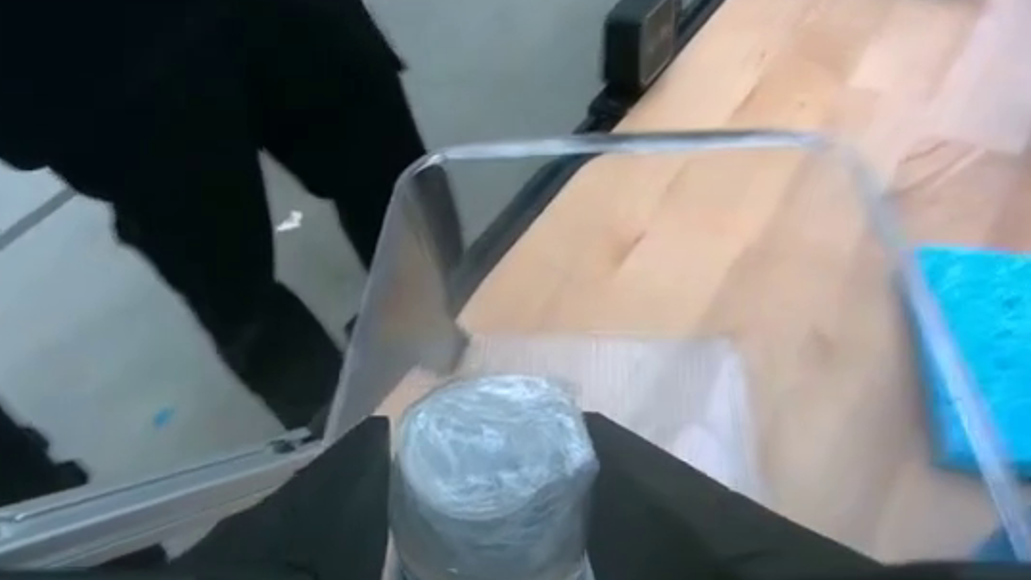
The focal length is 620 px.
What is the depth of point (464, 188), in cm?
24.1
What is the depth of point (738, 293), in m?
0.30
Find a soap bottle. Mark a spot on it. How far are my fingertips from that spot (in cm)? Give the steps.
Where the fingertips would meet: pixel (486, 440), depth ≈ 10.9 cm
Soap bottle: pixel (493, 489), depth ≈ 8.4 cm
Forward = object depth − fingertip depth = 8.4 − 10.9 = -2.5 cm
Right of the fingertips ≈ -0.1 cm
Down from the fingertips ≈ 0.2 cm
Distance = √(forward² + right² + down²) = √((-2.5)² + (-0.1)² + 0.2²) = 2.5 cm
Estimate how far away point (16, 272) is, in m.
1.82
